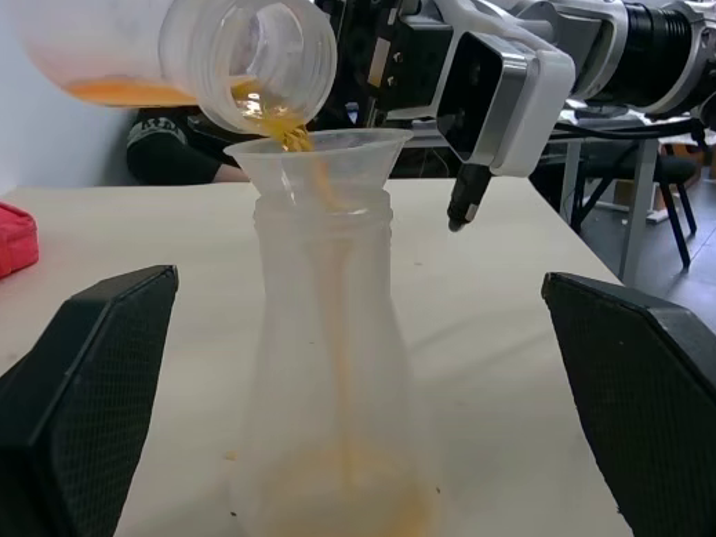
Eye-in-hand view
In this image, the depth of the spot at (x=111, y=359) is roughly 7 centimetres.
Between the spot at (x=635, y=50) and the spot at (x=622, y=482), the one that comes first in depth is the spot at (x=622, y=482).
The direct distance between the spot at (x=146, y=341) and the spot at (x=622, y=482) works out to 7 centimetres.
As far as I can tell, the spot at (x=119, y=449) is 7 centimetres from the camera.
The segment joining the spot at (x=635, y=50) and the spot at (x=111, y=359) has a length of 31 centimetres.
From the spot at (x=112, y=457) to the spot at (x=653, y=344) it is 7 centimetres.
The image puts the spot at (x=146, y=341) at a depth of 8 centimetres.
